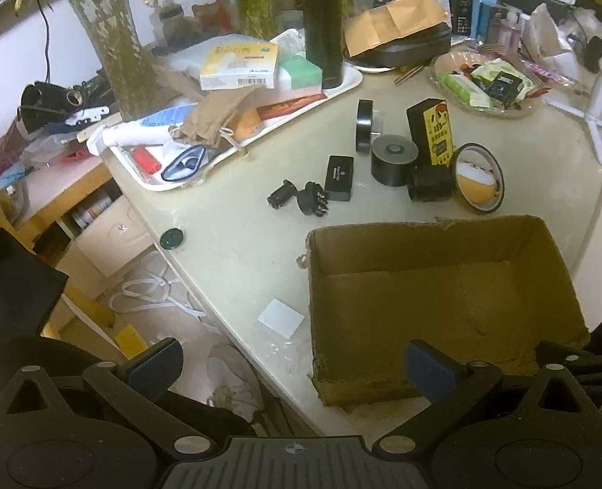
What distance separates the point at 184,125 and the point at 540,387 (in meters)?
0.47

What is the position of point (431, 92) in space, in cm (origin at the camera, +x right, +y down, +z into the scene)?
(24.0, -28.2, 56.5)

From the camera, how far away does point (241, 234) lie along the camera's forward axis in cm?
39.9

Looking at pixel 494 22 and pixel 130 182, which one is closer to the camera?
pixel 130 182

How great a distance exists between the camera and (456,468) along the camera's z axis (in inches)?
1.90

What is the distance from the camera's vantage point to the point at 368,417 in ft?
0.88

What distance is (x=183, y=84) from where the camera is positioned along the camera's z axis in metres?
0.49

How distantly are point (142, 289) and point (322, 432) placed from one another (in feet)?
2.53

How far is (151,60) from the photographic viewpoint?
53.1 centimetres

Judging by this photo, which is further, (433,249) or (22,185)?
(22,185)

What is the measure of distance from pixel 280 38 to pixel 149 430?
2.049ft

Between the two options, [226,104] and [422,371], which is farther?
[226,104]

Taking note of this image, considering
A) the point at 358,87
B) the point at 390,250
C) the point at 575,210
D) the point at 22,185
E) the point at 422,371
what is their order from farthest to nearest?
the point at 22,185
the point at 358,87
the point at 575,210
the point at 390,250
the point at 422,371

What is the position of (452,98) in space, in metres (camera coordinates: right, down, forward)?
(0.272, -0.266, 0.543)

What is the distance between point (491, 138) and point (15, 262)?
2.519 feet

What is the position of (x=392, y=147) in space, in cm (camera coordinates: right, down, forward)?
(11.4, -12.1, 41.0)

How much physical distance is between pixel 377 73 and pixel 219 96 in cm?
33.8

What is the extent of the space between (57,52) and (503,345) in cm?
119.2

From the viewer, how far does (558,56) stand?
53.3 cm

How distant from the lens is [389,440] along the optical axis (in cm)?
6.0

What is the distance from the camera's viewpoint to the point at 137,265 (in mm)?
914

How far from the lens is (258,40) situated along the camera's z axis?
1.727ft

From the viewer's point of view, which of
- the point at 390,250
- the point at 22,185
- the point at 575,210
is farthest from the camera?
the point at 22,185
